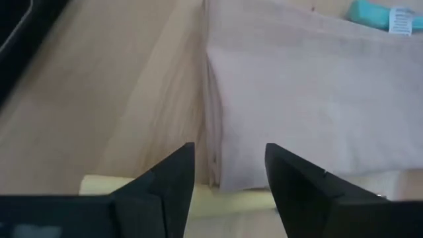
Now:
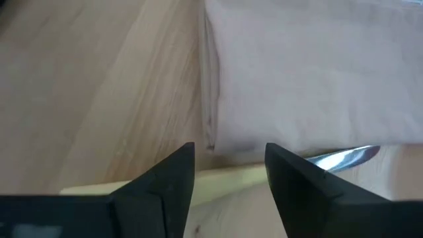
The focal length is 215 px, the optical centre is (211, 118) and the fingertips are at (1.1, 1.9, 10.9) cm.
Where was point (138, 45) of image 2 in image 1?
[147, 90]
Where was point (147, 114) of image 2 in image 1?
[157, 152]
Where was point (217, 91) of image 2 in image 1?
[220, 129]
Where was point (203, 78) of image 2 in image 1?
[207, 117]
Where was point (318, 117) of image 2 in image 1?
[318, 147]
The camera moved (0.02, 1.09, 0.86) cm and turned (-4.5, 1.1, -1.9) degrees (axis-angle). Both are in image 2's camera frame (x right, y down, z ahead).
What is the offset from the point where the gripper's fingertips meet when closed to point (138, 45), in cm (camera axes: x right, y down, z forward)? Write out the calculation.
Match in image 1: (147, 90)
Lens distortion: small
Without the rotation = (147, 90) rotated by (4.5, -1.1, 1.9) degrees = (143, 70)
Shift in y = 70 - 45 = 25 px
Pixels from centre = 70 - 118 = -48 px
Depth = (focal length * move down - pixels from centre * move ahead) / shift = (215 * 1.09 - (-48) * 0.86) / 25 = (234.35 - (-41.28)) / 25 = 275.63 / 25 = 11.0 cm
Right of the camera = (x - centre x) * depth / focal length = (138 - 211) * 11.0 / 215 = -3.7 cm
Down from the camera = (y - centre y) * depth / focal length = (45 - 118) * 11.0 / 215 = -3.7 cm
From the fingertips = (right, down, depth) - fingertips = (-3.7, -3.7, 11.0) - (1.1, 1.9, 10.9) = (-4.8, -5.6, 0.1) cm
Between the fingers? no
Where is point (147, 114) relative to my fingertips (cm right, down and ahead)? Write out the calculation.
Match in image 1: (157, 152)
Lens distortion: small
Without the rotation = (157, 152) rotated by (4.5, -1.1, 1.9) degrees = (152, 133)
Shift in y = 133 - 114 = 19 px
Pixels from centre = 133 - 118 = 15 px
Depth = (focal length * move down - pixels from centre * move ahead) / shift = (215 * 1.09 - 15 * 0.86) / 19 = (234.35 - 12.9) / 19 = 221.45 / 19 = 11.7 cm
Right of the camera = (x - centre x) * depth / focal length = (147 - 211) * 11.7 / 215 = -3.5 cm
Down from the camera = (y - centre y) * depth / focal length = (114 - 118) * 11.7 / 215 = -0.2 cm
From the fingertips = (right, down, depth) - fingertips = (-3.5, -0.2, 11.7) - (1.1, 1.9, 10.9) = (-4.6, -2.1, 0.8) cm
Between the fingers? maybe
